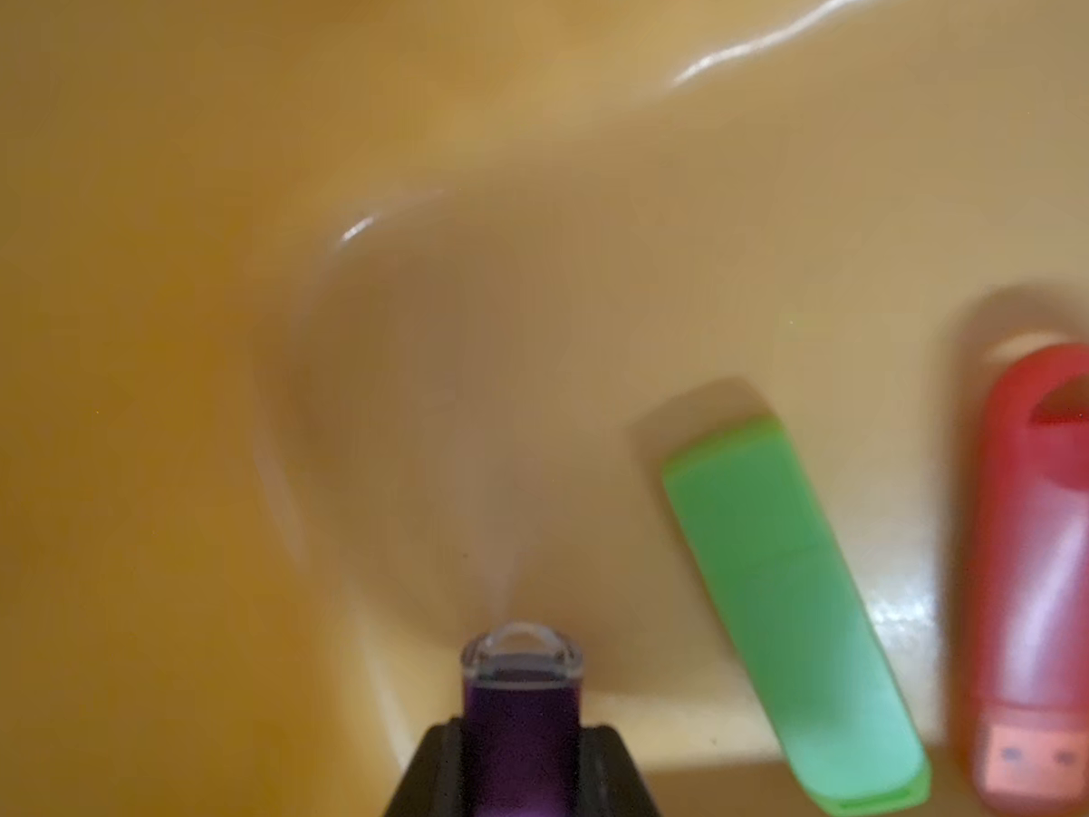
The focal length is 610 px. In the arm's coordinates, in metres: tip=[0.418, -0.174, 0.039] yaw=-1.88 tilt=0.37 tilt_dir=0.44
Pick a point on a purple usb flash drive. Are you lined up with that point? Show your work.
Purple usb flash drive: pixel (521, 665)
Spot straight below the gripper: (532, 759)
Offset right in the image: about 0.000 m
Offset up in the image: about 0.018 m
Image right, in the arm's axes = (cos(yaw), sin(yaw)) = (cos(-1.88), sin(-1.88)) = (-0.304, -0.953)
Image up, in the arm's axes = (-sin(yaw), cos(yaw)) = (0.953, -0.304)
Move = offset right * image right + offset up * image up = 0.000 * (-0.304, -0.953) + 0.018 * (0.953, -0.304) = (0.017, -0.005) m
New position = tip + move = (0.418, -0.174) + (0.017, -0.005) = (0.435, -0.179) m
Length of the move = sqrt(0.017^2 + (-0.005)^2) = 0.018 m
Lined up (within 0.02 m)? 0.018 < 0.02, so yes
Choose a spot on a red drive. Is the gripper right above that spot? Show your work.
Red drive: pixel (1071, 469)
Spot straight below the gripper: (532, 759)
Offset right in the image: about 0.066 m
Offset up in the image: about 0.047 m
Image right, in the arm's axes = (cos(yaw), sin(yaw)) = (cos(-1.88), sin(-1.88)) = (-0.304, -0.953)
Image up, in the arm's axes = (-sin(yaw), cos(yaw)) = (0.953, -0.304)
Move = offset right * image right + offset up * image up = 0.066 * (-0.304, -0.953) + 0.047 * (0.953, -0.304) = (0.025, -0.077) m
New position = tip + move = (0.418, -0.174) + (0.025, -0.077) = (0.443, -0.251) m
Length of the move = sqrt(0.025^2 + (-0.077)^2) = 0.081 m
Lined up (within 0.02 m)? 0.081 >= 0.02, so no
